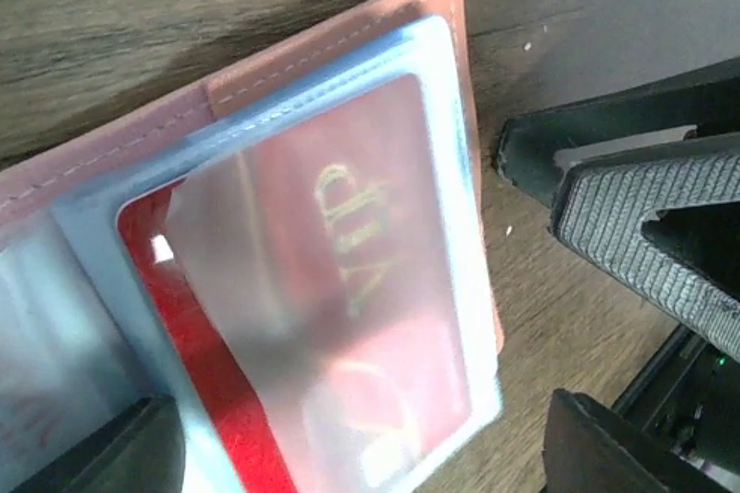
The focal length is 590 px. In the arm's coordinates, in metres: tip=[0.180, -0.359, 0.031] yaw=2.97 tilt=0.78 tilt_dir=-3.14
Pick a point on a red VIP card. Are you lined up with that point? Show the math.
Red VIP card: at (291, 263)
Going straight down, the gripper lands at: (315, 398)
Offset right in the image ≈ -0.004 m
Offset up in the image ≈ 0.027 m
Image right, in the arm's axes = (cos(yaw), sin(yaw)) = (cos(2.97), sin(2.97)) = (-0.985, 0.171)
Image up, in the arm's axes = (-sin(yaw), cos(yaw)) = (-0.171, -0.985)
Move = offset right × image right + offset up × image up = -0.004 × (-0.985, 0.171) + 0.027 × (-0.171, -0.985) = (-0.001, -0.027) m
Goal = tip + move = (0.180, -0.359) + (-0.001, -0.027) = (0.179, -0.386) m
Length of the move = √((-0.001)² + (-0.027)²) = 0.027 m
Lined up (within 0.02 m)? 0.027 ≥ 0.02, so no
